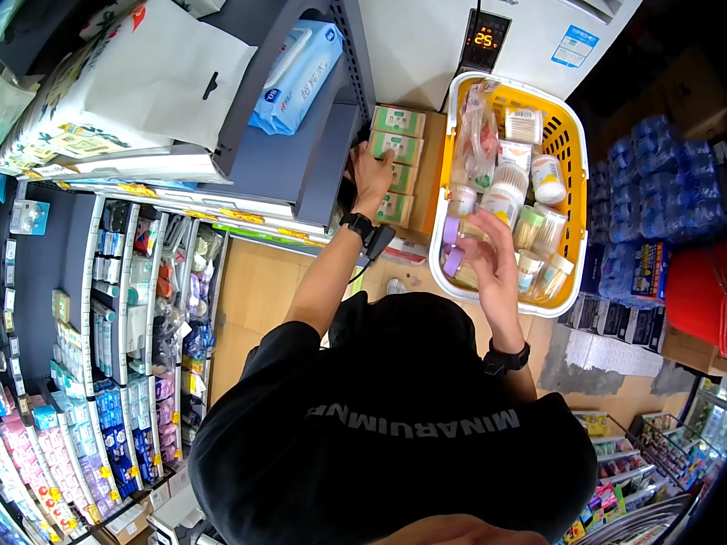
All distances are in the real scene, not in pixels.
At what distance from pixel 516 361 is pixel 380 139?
51.5 centimetres

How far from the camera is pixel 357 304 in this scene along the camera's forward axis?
0.66 m

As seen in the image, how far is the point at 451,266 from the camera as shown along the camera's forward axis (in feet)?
1.46

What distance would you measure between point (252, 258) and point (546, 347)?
203.9 cm

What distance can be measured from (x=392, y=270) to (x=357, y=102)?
1.18m

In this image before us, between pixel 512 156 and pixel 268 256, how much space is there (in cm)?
152.5

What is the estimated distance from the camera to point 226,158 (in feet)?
0.59

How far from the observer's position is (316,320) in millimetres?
428

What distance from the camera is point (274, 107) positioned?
0.27 metres

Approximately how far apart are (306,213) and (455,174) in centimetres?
31.8

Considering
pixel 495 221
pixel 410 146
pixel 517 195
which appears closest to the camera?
pixel 495 221

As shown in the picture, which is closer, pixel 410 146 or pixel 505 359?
pixel 505 359

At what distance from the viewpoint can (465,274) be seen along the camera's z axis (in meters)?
0.44

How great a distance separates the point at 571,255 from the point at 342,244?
17.21 inches

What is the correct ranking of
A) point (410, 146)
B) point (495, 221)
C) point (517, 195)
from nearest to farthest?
point (495, 221) → point (517, 195) → point (410, 146)

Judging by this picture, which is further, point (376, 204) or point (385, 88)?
point (385, 88)

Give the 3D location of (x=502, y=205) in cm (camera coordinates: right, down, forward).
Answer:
(24.1, -11.3, 43.3)

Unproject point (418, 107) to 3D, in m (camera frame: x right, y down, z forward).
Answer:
(0.145, -0.408, 0.604)

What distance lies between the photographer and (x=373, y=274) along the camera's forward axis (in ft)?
5.22

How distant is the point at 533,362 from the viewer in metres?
1.57

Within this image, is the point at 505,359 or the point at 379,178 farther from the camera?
the point at 379,178

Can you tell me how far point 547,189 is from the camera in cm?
45.5

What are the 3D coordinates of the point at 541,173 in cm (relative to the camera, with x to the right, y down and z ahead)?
(35.8, -19.4, 45.4)
